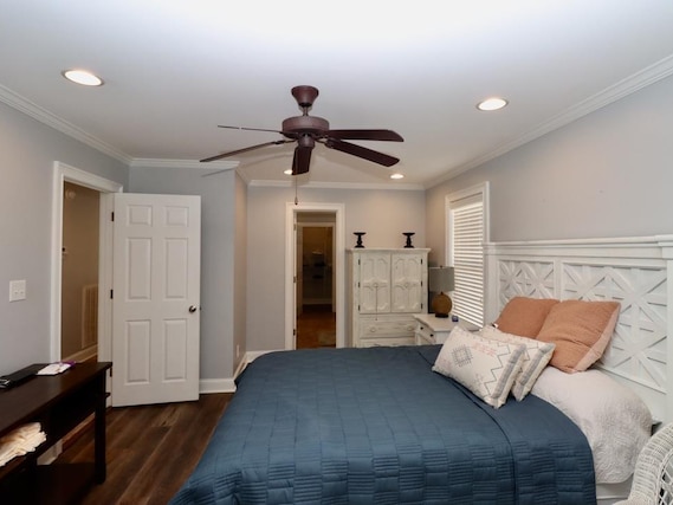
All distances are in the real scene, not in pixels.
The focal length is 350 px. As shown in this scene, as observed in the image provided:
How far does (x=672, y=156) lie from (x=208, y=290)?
3774mm

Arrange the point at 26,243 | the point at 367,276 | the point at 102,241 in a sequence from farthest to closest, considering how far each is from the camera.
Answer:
the point at 367,276, the point at 102,241, the point at 26,243

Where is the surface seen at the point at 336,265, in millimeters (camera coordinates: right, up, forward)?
(10, -179, 4875)

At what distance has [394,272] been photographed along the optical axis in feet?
14.4

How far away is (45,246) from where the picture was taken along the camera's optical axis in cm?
256

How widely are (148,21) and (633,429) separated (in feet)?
9.05

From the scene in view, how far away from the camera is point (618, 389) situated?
5.50 ft

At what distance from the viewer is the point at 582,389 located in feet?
5.55

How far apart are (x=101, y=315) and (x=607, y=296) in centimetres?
407

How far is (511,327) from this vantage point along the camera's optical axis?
2.42 m

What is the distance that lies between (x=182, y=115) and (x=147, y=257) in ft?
5.23

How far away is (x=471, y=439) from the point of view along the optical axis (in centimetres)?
153

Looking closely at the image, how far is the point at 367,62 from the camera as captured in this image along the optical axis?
1726 mm

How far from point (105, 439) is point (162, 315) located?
45.2 inches

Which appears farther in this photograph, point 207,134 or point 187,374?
point 187,374

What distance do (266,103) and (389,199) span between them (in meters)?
2.95

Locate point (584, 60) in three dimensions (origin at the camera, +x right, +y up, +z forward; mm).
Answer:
(1208, 930, 1672)

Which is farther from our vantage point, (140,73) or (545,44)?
(140,73)

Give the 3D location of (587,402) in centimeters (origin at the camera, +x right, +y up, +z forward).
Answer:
(118, -71, 162)

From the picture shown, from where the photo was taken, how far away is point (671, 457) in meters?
1.25

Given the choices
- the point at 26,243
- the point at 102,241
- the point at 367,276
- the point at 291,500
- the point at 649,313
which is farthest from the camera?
the point at 367,276

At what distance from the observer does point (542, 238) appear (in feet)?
8.50

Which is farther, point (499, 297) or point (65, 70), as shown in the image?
point (499, 297)
